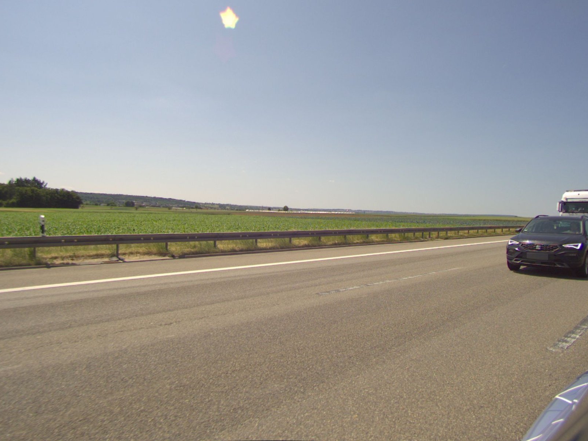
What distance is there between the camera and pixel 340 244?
18.2 meters

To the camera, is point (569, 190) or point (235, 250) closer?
point (235, 250)

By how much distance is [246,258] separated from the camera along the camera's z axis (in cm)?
1275

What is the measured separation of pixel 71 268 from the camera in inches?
379

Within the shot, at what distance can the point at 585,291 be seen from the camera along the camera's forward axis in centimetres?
775

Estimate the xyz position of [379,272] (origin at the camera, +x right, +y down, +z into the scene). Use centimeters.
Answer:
(229, 136, 998)

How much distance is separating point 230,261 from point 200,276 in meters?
2.90

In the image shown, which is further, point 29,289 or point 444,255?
point 444,255

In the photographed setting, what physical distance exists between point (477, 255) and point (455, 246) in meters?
4.84

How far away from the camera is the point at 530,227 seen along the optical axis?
11.6m

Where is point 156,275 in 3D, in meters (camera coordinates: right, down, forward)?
(-3.56, 1.35, 9.27)

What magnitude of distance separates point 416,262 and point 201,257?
285 inches

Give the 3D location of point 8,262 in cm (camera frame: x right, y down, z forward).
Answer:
(-762, 109, 936)

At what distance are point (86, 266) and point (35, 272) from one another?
1306mm

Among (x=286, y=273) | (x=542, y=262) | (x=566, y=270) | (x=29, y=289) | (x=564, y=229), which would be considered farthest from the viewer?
(x=564, y=229)

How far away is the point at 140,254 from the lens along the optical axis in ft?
40.9

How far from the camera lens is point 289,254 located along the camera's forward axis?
14.1 meters

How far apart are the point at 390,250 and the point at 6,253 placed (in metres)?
14.1

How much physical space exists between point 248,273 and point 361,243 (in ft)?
35.9

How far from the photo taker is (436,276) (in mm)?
9360

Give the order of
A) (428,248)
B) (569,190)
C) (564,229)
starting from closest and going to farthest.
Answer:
(564,229) → (428,248) → (569,190)

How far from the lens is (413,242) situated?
21.5m
